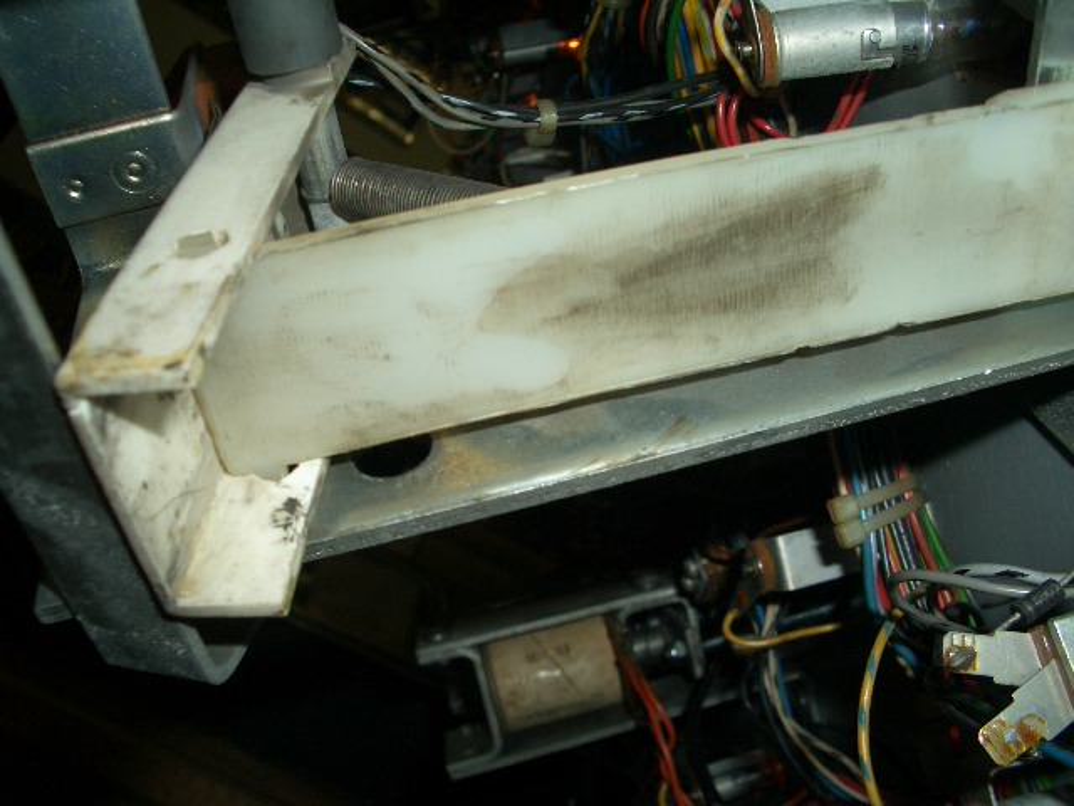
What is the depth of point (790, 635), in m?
0.257
